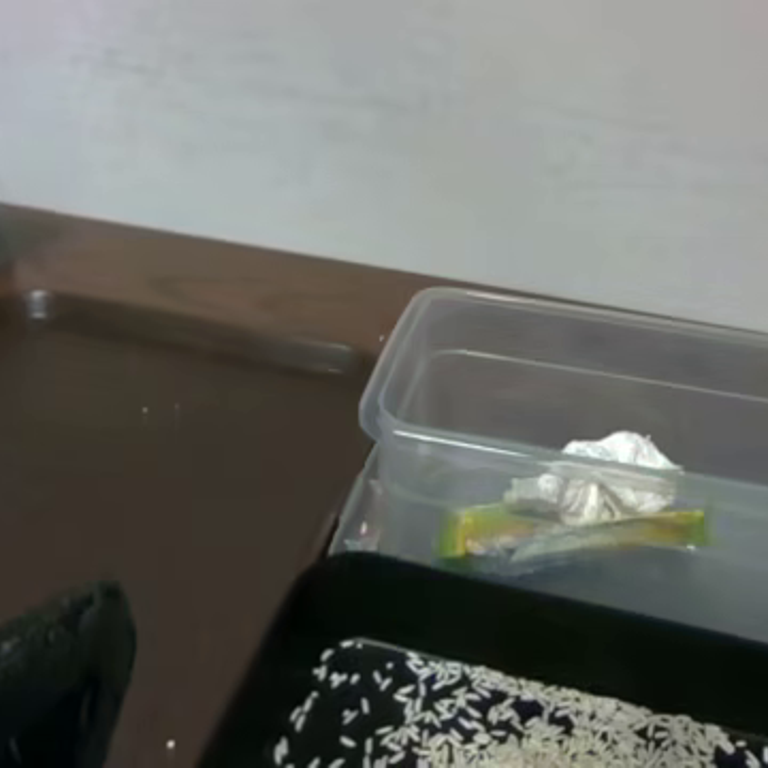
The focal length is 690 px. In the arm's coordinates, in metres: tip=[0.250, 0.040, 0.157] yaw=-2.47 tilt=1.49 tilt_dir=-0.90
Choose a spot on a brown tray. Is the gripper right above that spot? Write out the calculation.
Brown tray: pixel (73, 440)
Spot straight below the gripper: below the image
Error right in the image ≈ -0.198 m
Error up in the image ≈ 0.240 m
Image right, in the arm's axes = (cos(yaw), sin(yaw)) = (cos(-2.47), sin(-2.47)) = (-0.783, -0.622)
Image up, in the arm's axes = (-sin(yaw), cos(yaw)) = (0.622, -0.783)
Move = error right · image right + error up · image up = -0.198 · (-0.783, -0.622) + 0.240 · (0.622, -0.783) = (0.304, -0.065) m
Target = tip + move = (0.250, 0.040) + (0.304, -0.065) = (0.554, -0.025) m
Distance to move = √(0.304² + (-0.065)²) = 0.311 m
Lined up (within 0.02 m)? 0.311 ≥ 0.02, so no
